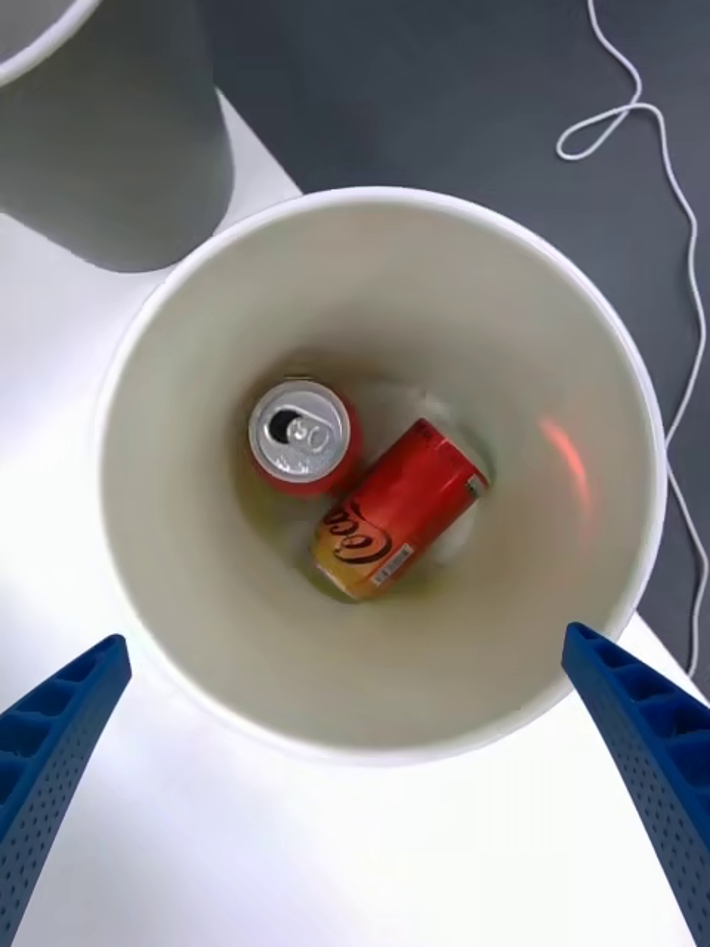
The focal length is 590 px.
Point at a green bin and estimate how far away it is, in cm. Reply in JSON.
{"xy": [372, 298], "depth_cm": 27.8}
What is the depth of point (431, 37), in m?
1.152
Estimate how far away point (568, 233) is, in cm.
113.8
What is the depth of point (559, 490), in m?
0.270
